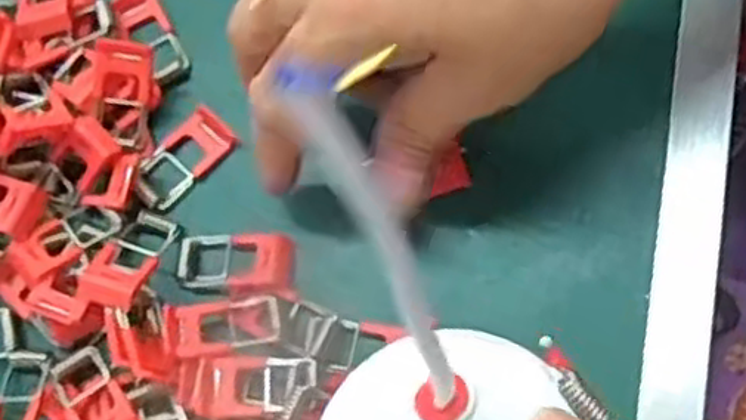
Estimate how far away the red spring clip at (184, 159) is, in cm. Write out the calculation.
Endpoints: (140, 200), (223, 120)
Actual size ~ 3.8 cm
Size in the image = sqrt((223 - 140)**2 + (200 - 120)**2) = 115 px
Focal length ~ 980 px
Depth = focal length * actual size / size in the image = 980 * 3.8 / 115 = 32.4 cm
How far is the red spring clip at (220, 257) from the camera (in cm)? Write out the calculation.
Endpoints: (177, 263), (294, 263)
Actual size ~ 3.8 cm
Size in the image = 294 - 177 = 117 px
Depth = focal length * actual size / size in the image = 980 * 3.8 / 117 = 31.8 cm
